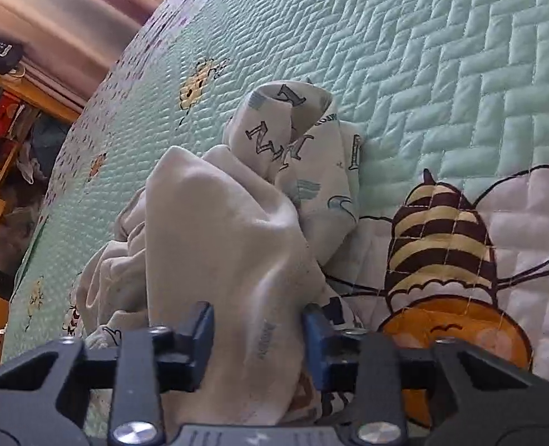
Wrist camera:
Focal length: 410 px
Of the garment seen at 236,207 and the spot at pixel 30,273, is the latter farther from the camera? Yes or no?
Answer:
yes
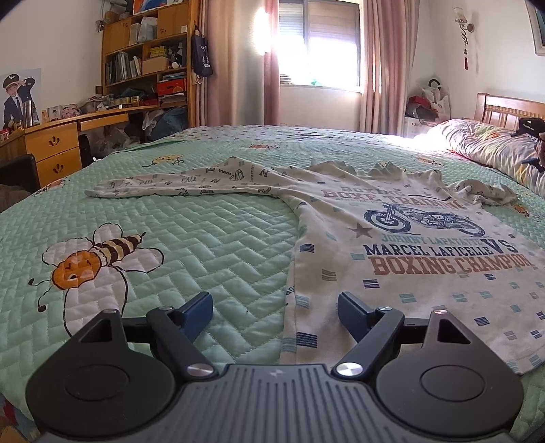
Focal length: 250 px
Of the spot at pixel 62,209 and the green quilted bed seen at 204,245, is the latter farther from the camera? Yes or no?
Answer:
no
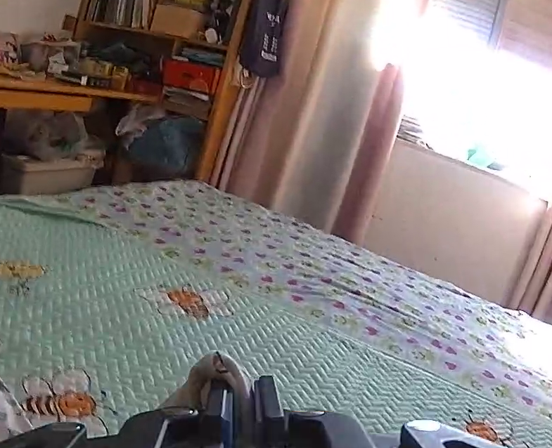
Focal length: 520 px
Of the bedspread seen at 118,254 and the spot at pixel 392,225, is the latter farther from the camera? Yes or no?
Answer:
yes
